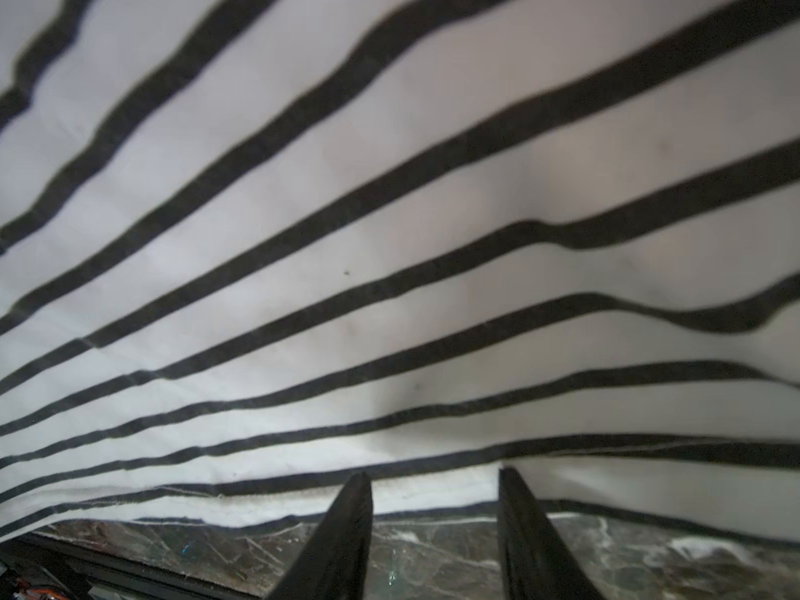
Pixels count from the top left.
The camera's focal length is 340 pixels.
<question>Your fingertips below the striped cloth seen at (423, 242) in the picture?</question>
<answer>yes</answer>
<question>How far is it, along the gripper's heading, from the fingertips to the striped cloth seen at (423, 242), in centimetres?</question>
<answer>0.6</answer>
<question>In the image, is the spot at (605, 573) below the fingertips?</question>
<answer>yes</answer>
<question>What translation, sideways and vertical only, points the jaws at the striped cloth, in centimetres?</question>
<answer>left: 0.3, up: 6.6</answer>
